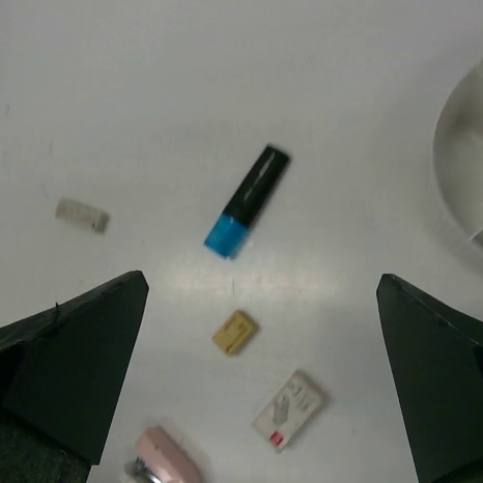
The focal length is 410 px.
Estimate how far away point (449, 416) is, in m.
0.09
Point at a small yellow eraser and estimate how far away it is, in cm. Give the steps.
Pixel: (239, 328)
Opposite edges: (219, 348), (250, 318)
Size in the image = √((250 − 219)² + (348 − 318)²) = 43 px
True size ≈ 3.5 cm
Distance = focal length × true size / size in the image = 410 × 3.5 / 43 = 33.4 cm
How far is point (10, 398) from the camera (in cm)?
7.6
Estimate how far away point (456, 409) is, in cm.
8.5
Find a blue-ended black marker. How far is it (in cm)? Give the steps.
Pixel: (226, 238)
Opposite edges: (217, 253), (277, 149)
Size in the image = √((277 − 217)² + (253 − 149)²) = 120 px
True size ≈ 10.3 cm
Distance = focal length × true size / size in the image = 410 × 10.3 / 120 = 35.2 cm
